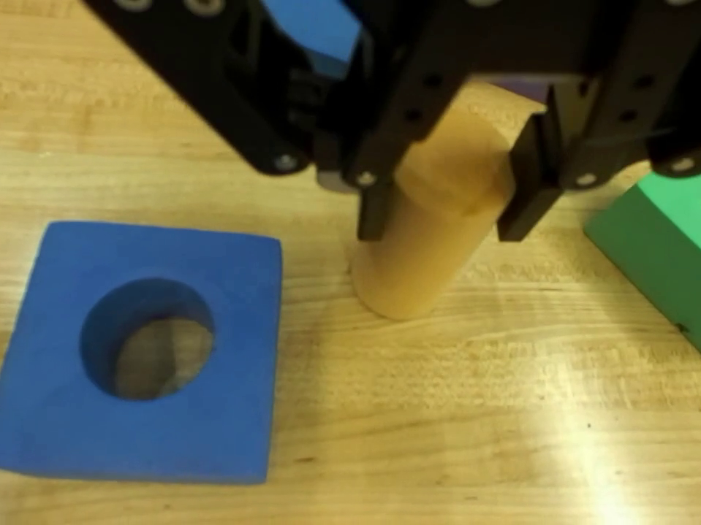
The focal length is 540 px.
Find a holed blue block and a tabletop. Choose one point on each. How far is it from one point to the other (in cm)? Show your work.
Holed blue block: at (141, 427), depth ≈ 14.4 cm
Tabletop: at (327, 409), depth ≈ 19.1 cm
Difference in the image plane ≈ 5.0 cm
Depth difference = 19.1 − 14.4 = 4.7 cm
Distance = √(difference in the image plane² + depth difference²) = √(5.0² + 4.7²) = 6.9 cm
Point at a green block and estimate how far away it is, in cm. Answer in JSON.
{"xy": [693, 263], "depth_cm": 20.6}
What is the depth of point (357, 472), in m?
0.182
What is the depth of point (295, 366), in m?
0.197
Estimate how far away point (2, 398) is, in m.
0.143
